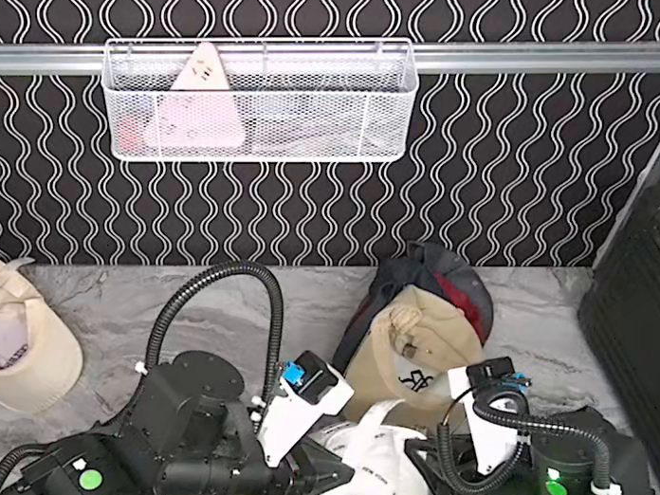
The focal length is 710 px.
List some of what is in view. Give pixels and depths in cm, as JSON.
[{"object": "grey and red cap", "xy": [444, 273], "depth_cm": 116.6}, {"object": "pink triangle card", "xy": [180, 120], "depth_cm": 89.3}]
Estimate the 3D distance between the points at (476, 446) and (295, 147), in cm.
49.2
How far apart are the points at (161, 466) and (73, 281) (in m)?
0.772
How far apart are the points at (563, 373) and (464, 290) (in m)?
0.197
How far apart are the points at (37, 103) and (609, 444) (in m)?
0.884
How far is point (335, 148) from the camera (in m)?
0.918
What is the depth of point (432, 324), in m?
1.013
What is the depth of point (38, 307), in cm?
110.8
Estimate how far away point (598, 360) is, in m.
1.087
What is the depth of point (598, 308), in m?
1.076
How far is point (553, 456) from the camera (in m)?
0.488
